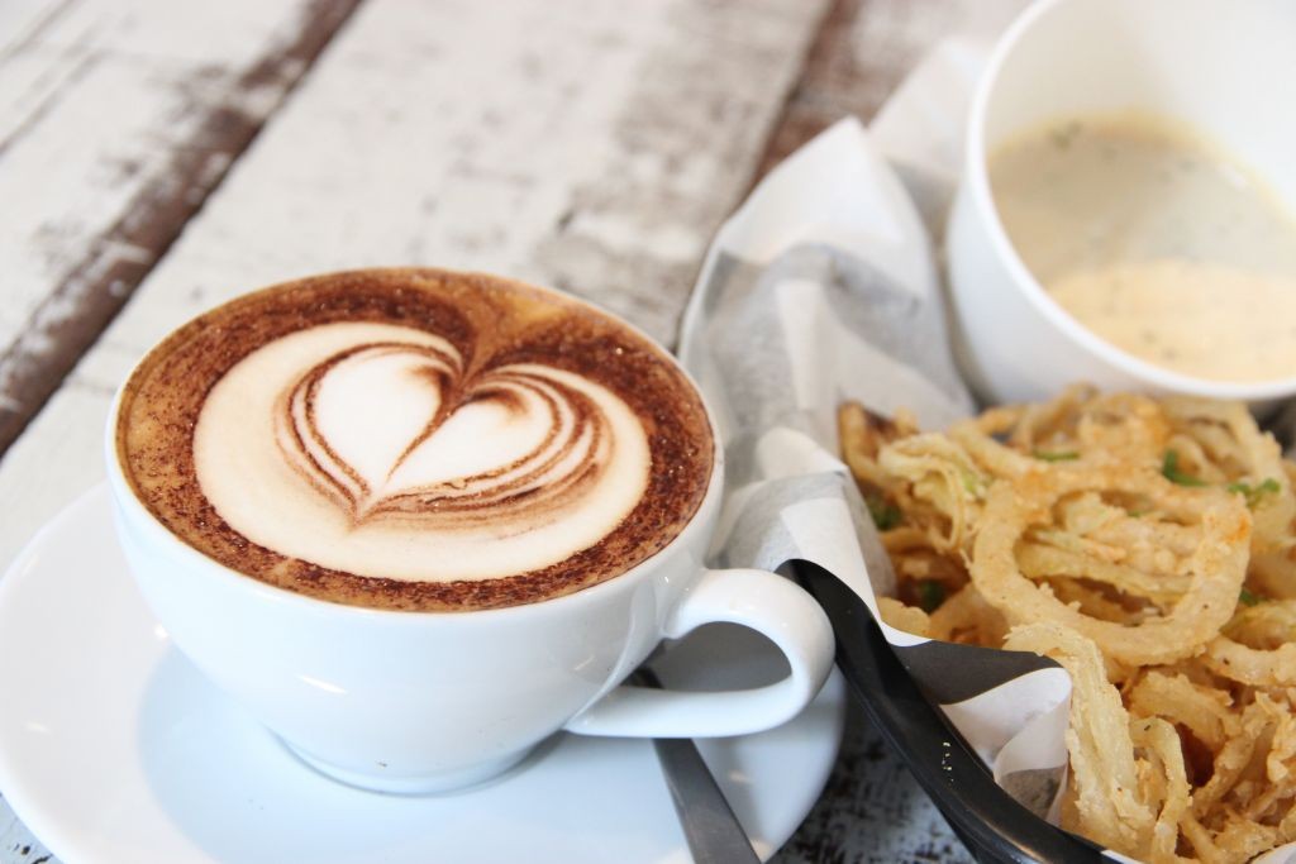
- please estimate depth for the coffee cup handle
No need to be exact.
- 34 centimetres.
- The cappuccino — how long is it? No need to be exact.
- 10 centimetres.
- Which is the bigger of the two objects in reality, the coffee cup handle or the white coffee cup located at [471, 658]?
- The white coffee cup.
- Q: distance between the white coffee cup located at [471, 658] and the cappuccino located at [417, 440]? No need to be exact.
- 5 centimetres.
